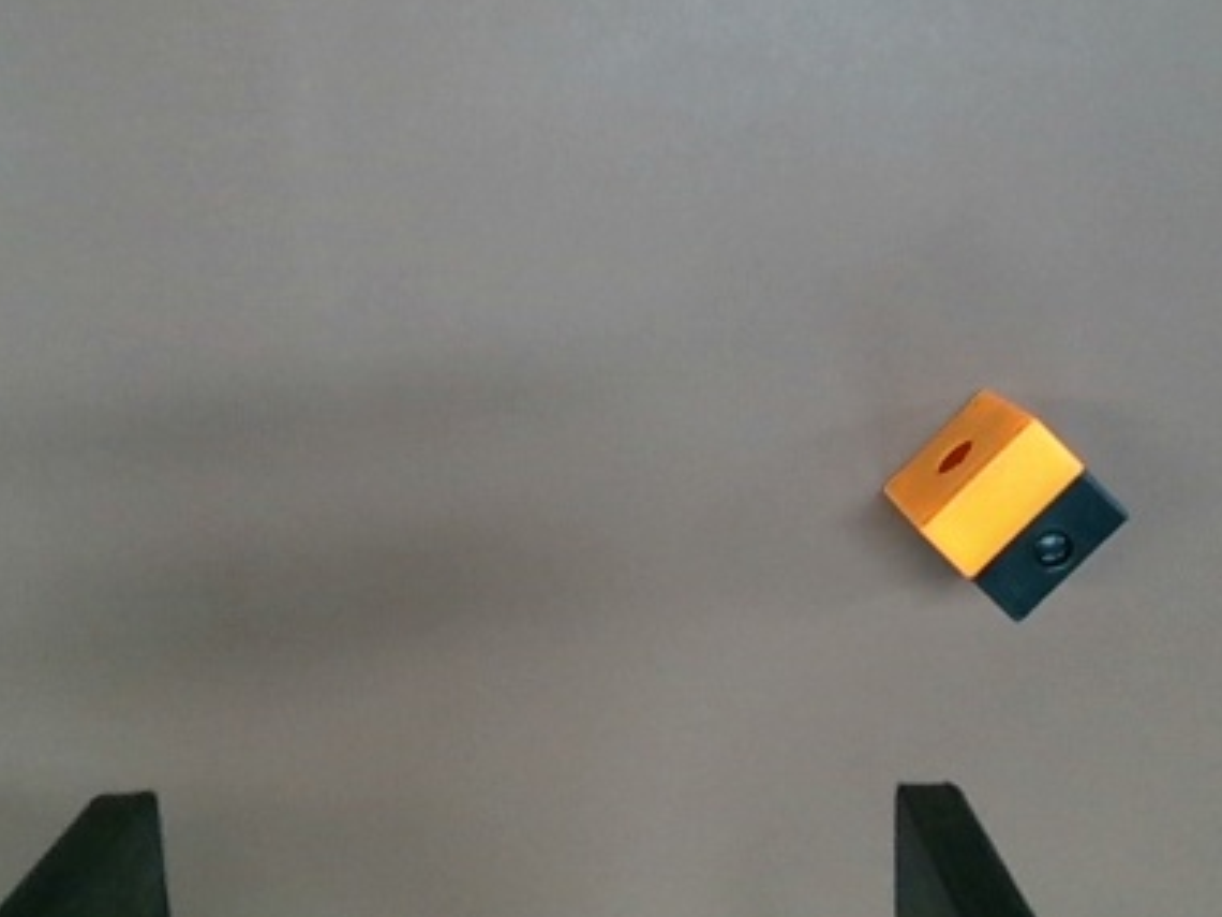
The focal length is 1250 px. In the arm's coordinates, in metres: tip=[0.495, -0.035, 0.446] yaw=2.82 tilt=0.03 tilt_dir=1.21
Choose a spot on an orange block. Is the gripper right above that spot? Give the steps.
Orange block: pixel (998, 503)
Going straight down, the gripper lands at: (582, 343)
Gap right in the picture: about 0.184 m
Gap up in the picture: about -0.063 m
Picture right, in the arm's axes = (cos(yaw), sin(yaw)) = (cos(2.82), sin(2.82)) = (-0.949, 0.316)
Picture up, in the arm's axes = (-sin(yaw), cos(yaw)) = (-0.316, -0.949)
Move = gap right * picture right + gap up * picture up = 0.184 * (-0.949, 0.316) + (-0.063) * (-0.316, -0.949) = (-0.155, 0.118) m
New position = tip + move = (0.495, -0.035) + (-0.155, 0.118) = (0.340, 0.083) m
Distance to move = sqrt((-0.155)^2 + 0.118^2) = 0.195 m
Lined up (within 0.02 m)? 0.195 >= 0.02, so no
